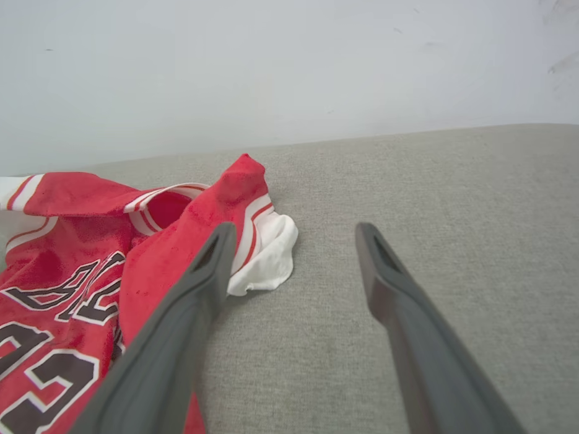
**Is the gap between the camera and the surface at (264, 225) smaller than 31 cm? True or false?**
true

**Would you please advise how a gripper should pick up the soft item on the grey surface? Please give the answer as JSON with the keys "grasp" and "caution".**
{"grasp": "pinch a raised fold of the fabric gently between the fingers", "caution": "lift slowly, as the cloth is loose and may unfold or drag"}

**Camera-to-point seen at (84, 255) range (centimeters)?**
The camera is 25.2 cm from the point seen at (84, 255).

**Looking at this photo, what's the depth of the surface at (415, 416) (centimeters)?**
Approximately 6.3 cm.

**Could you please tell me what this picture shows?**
A red jersey-like garment with white and red striped trim and black-and-white lettering lies crumpled on a grey surface against a pale wall, with two dark gripper fingers in the foreground.

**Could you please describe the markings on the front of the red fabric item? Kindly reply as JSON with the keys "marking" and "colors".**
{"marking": "large block-style letters and numbers", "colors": ["black", "white"]}

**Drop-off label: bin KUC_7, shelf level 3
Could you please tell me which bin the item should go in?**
Bin KUC_7

